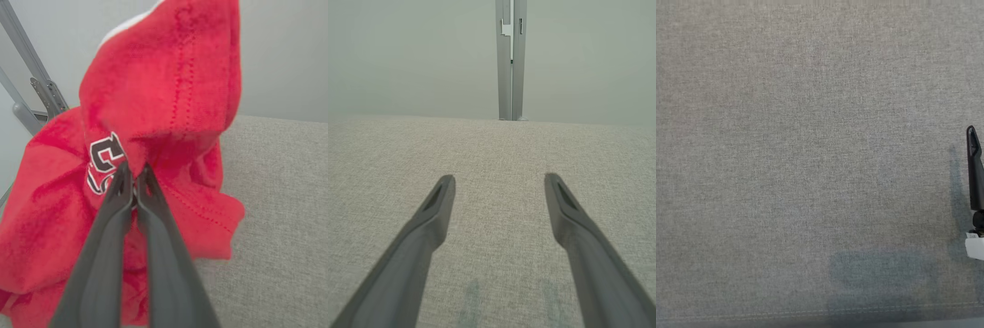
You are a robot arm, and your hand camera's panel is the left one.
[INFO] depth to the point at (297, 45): 17 in
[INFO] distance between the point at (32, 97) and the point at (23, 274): 26 in
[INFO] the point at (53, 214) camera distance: 5 in
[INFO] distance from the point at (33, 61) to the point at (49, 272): 26 in
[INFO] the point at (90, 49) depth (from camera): 21 in
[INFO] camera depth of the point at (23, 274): 4 in
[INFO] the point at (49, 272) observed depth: 4 in
